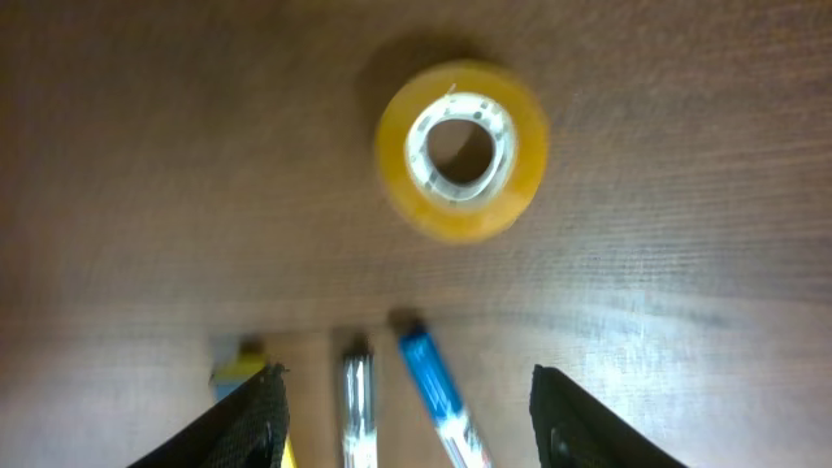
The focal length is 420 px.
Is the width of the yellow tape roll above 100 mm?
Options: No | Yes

No

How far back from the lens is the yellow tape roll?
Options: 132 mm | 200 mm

132 mm

